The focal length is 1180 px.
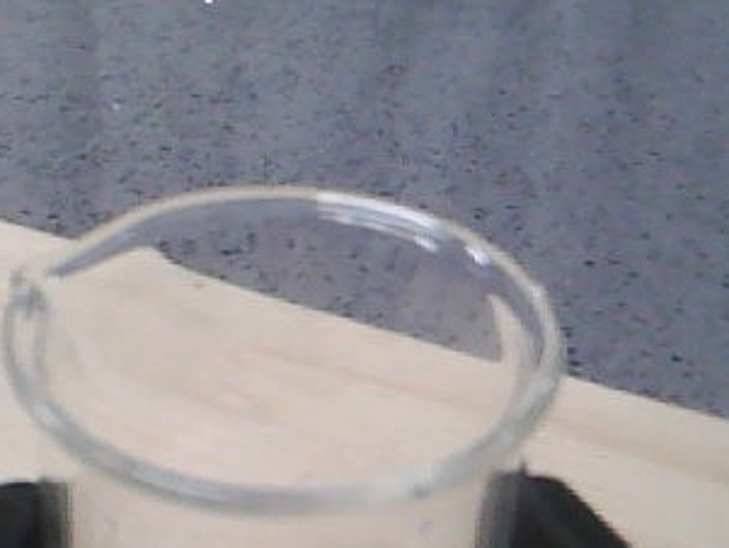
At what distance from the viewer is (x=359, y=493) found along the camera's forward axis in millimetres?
92

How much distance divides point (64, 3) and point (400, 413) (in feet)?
1.071

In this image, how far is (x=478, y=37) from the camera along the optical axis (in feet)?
1.315

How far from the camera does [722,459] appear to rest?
18.6cm

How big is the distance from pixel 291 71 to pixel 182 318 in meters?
0.257

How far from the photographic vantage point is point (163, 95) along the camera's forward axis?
0.345 m

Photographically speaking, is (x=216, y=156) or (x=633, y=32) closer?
(x=216, y=156)

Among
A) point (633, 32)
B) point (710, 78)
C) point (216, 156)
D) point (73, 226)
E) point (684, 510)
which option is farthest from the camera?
point (633, 32)

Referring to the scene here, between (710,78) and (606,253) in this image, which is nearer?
(606,253)

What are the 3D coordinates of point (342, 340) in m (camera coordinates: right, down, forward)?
(-0.002, 0.007, 0.122)

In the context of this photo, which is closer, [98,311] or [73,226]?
[98,311]

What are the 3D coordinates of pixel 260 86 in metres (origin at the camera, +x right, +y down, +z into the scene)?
(-0.031, -0.057, 0.354)

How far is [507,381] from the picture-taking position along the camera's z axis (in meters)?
0.122

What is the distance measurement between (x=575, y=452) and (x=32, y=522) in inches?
4.07

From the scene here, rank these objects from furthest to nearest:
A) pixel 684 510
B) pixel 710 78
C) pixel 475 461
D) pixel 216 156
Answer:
pixel 710 78 → pixel 216 156 → pixel 684 510 → pixel 475 461

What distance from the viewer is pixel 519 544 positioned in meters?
0.107

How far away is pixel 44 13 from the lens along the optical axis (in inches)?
15.74

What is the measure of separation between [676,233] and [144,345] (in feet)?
0.648

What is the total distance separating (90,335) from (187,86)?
0.247 meters

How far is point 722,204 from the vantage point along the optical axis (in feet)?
0.995

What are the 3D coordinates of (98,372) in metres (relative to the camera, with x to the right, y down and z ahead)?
(-0.026, 0.010, 0.115)

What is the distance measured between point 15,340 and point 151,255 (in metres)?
0.017

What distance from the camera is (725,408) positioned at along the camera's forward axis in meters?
0.229
